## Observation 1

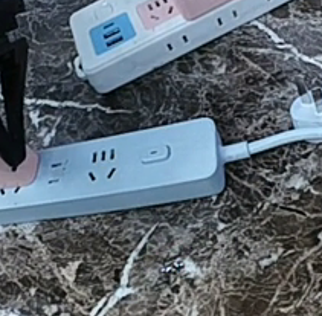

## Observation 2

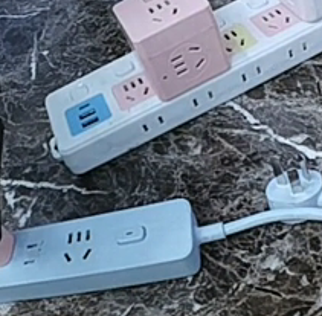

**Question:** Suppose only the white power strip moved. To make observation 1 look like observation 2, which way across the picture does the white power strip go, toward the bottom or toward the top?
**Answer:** Toward the bottom.

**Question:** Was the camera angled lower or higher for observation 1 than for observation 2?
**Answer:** Lower.

